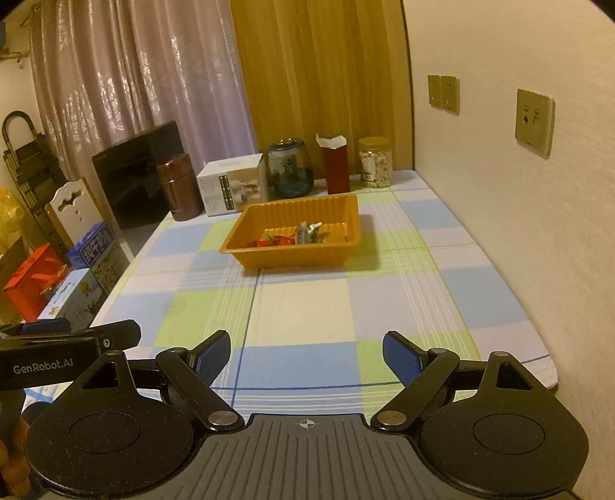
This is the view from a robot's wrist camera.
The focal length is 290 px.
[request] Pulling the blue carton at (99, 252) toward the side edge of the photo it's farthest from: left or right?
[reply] Right.
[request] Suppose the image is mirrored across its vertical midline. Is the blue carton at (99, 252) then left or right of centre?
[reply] Right.
